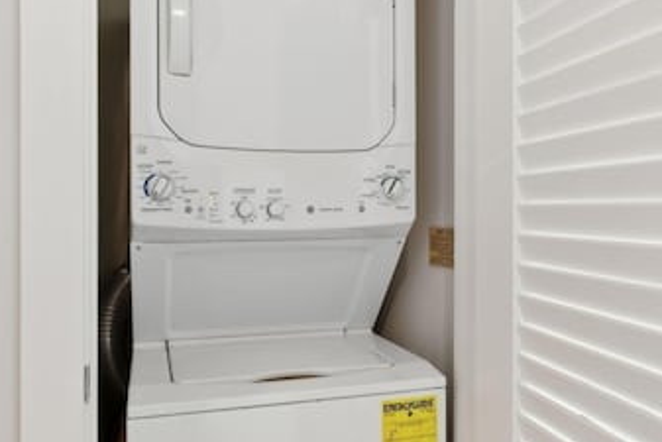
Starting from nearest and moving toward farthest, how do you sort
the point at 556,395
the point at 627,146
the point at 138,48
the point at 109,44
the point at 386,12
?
the point at 627,146, the point at 556,395, the point at 138,48, the point at 386,12, the point at 109,44

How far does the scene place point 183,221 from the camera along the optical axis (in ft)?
3.80

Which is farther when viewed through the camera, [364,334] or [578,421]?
[364,334]

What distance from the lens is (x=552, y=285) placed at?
966 mm

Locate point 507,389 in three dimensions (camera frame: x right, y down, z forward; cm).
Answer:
(33, 32, 107)

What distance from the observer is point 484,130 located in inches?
44.9

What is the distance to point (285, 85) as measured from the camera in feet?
4.08

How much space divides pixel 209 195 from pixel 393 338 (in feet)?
2.62

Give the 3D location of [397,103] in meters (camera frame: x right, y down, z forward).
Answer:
(0.16, -0.29, 1.35)

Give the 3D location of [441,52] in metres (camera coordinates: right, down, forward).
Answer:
(0.28, -0.44, 1.45)

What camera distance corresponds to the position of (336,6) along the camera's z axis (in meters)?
1.28

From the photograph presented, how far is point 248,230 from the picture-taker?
1219 mm

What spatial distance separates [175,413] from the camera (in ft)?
3.37

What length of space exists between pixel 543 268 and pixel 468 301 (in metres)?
0.26

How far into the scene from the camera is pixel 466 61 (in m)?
1.21

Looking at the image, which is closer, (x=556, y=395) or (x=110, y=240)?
(x=556, y=395)

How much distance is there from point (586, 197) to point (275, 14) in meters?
0.76

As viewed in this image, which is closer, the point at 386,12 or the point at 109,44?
the point at 386,12

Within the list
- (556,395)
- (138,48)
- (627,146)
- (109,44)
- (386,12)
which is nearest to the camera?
(627,146)

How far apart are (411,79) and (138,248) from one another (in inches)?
30.1

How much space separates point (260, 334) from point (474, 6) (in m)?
0.94

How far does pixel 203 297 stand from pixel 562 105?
2.93 ft

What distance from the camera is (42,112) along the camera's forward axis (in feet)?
2.67
